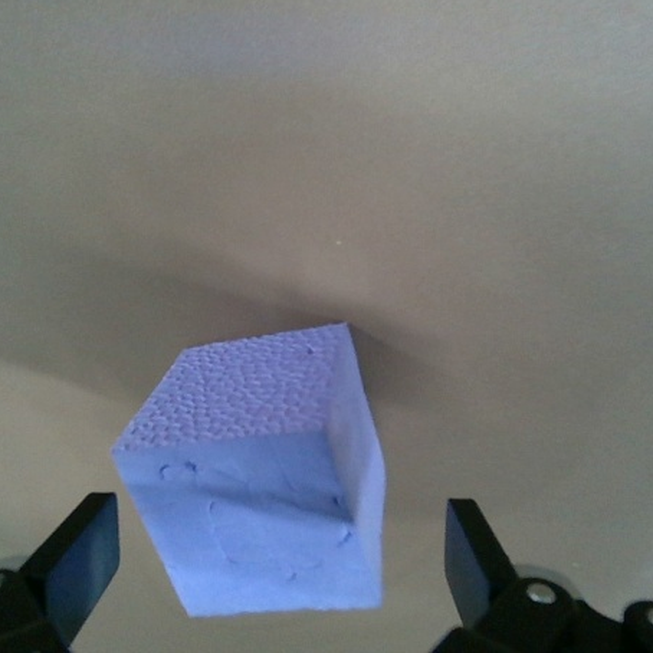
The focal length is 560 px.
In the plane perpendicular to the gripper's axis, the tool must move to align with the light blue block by 0.6 cm to the left and 2.8 cm up.
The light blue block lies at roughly 13.7 cm from the camera.
